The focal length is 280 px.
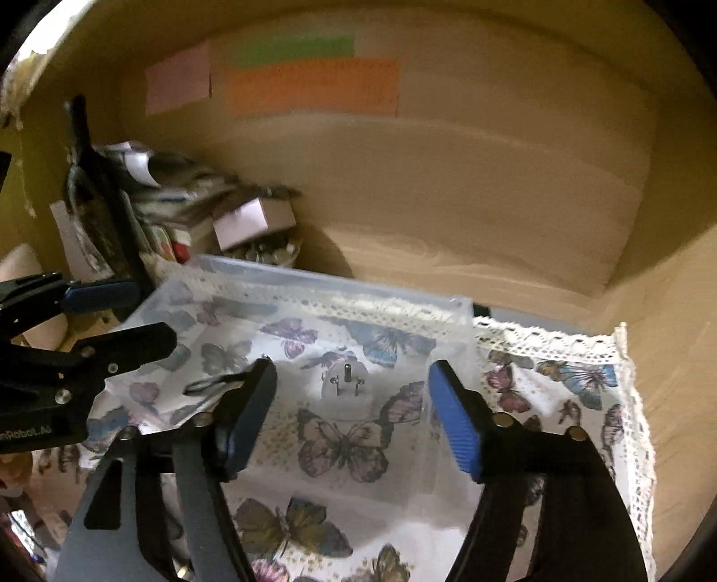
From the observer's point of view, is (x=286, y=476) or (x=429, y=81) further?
(x=429, y=81)

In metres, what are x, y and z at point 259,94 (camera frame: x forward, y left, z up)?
(0.244, 0.107, 0.235)

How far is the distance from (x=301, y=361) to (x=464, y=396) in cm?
17.7

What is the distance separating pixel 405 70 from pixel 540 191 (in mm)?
186

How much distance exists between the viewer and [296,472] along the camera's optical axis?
0.534 ft

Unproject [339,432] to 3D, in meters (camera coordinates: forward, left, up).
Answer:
(0.190, 0.009, -0.101)

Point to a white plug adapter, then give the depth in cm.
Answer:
[345, 387], 18.6 cm

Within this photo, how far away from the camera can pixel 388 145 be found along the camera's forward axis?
0.836 ft

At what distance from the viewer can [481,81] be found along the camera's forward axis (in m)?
0.183

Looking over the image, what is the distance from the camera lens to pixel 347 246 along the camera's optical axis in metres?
0.341

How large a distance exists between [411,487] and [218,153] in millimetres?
418

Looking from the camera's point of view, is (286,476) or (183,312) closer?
(286,476)

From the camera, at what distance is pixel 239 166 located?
30.9cm

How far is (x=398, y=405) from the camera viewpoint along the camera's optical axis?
0.211 m

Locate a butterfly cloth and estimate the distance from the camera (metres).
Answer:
(559,381), 0.218 metres

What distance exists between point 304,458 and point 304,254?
26.0 centimetres

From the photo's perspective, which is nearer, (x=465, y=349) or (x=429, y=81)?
(x=465, y=349)

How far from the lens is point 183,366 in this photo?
224mm

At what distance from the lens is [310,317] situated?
284 mm
